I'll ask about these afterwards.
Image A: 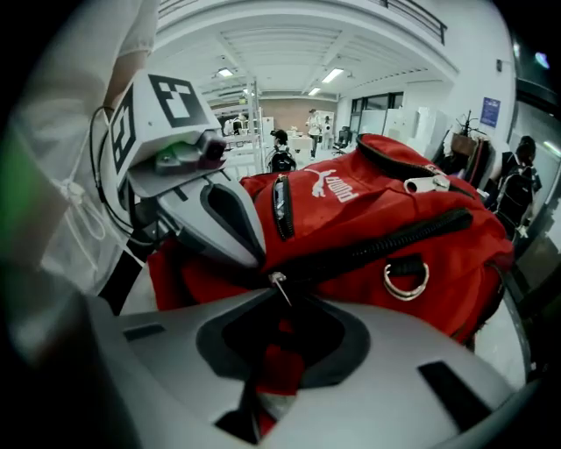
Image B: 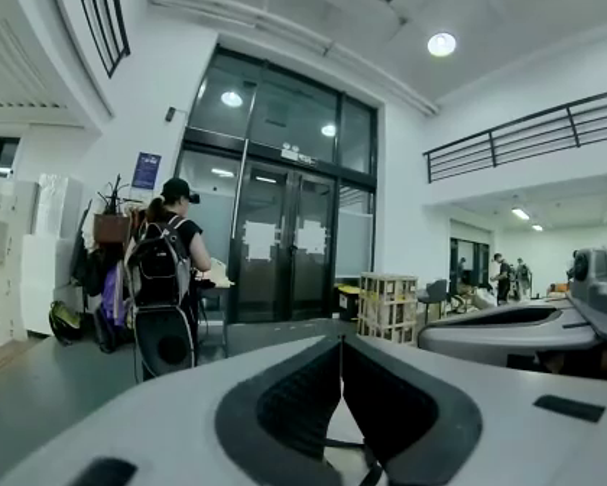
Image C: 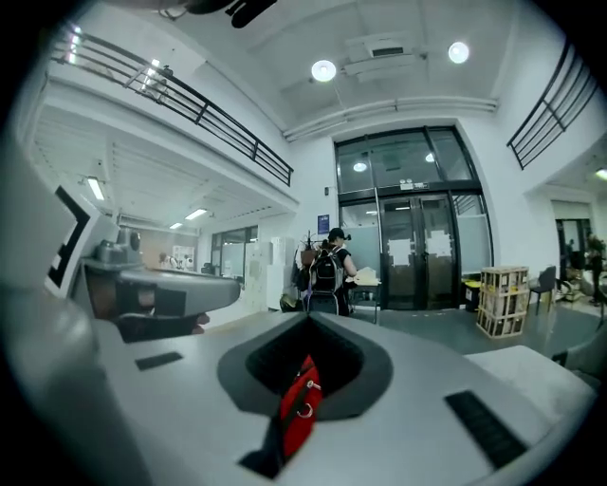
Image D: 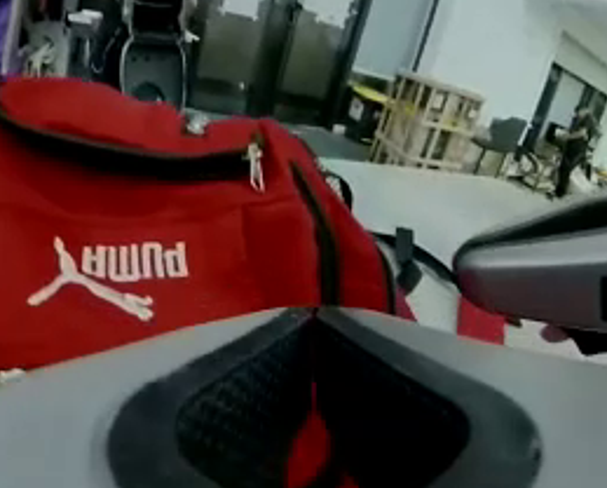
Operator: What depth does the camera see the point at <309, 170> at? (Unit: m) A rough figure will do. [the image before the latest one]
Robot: 3.6 meters
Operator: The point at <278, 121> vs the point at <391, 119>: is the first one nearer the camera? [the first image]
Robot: no
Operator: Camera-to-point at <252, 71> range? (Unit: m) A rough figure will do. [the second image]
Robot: 3.2 meters
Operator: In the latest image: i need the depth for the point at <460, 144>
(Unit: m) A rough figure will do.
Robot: 2.6 meters
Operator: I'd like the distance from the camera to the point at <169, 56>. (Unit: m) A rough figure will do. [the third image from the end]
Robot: 2.3 meters
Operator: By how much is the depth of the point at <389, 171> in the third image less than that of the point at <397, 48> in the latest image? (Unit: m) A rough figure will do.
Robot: 0.4 meters
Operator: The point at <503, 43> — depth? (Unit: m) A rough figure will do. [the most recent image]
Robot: 3.5 meters
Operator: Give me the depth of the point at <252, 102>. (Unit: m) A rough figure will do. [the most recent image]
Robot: 3.2 meters
